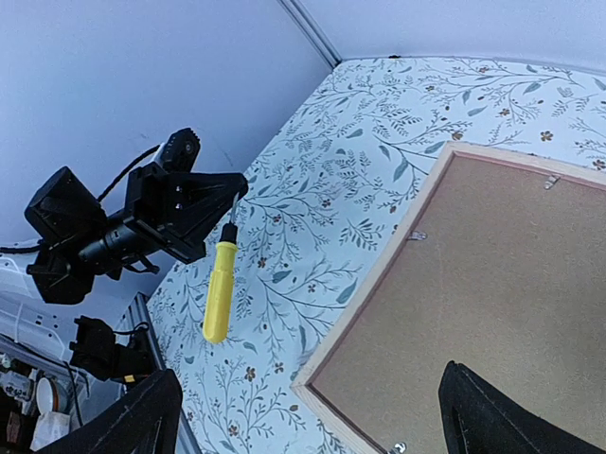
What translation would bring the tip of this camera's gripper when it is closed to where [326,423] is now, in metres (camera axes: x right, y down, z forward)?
(0.019, 0.130, 0.166)

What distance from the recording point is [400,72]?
0.52 metres

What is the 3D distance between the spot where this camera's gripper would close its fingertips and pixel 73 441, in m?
0.07

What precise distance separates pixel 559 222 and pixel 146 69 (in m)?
0.68

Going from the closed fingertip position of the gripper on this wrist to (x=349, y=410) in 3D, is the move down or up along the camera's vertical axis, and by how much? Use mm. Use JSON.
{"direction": "down", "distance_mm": 118}

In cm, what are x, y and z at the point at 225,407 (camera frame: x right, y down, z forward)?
(-10.0, 23.2, 35.9)

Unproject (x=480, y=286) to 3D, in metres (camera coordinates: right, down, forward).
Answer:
(0.155, 0.054, 0.253)

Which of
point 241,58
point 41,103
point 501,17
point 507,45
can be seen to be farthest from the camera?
point 241,58

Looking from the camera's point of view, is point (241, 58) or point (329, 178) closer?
point (329, 178)

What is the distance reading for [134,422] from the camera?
0.07m

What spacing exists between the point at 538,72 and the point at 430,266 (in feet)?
1.08

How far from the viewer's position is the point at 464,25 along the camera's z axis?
40.2cm

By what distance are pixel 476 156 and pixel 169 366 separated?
53.6 centimetres

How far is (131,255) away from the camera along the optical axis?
0.29 m

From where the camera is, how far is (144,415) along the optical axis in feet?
0.23

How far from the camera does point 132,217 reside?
0.25 m

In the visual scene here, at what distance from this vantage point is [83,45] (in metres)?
0.43

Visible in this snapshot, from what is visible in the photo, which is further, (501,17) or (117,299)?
(117,299)

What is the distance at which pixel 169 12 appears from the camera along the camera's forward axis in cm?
50.2

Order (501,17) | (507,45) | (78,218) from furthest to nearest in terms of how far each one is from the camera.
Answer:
(507,45) > (501,17) > (78,218)

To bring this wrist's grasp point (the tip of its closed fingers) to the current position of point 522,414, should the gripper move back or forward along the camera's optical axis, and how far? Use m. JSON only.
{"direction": "back", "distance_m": 0.038}

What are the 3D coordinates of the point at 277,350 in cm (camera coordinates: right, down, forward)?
(-3.2, 14.9, 36.4)

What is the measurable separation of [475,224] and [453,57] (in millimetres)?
346

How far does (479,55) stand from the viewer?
423 mm

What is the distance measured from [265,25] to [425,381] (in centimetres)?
71.7

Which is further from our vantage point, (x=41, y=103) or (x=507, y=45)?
(x=41, y=103)

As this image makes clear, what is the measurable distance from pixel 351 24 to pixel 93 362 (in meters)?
0.79
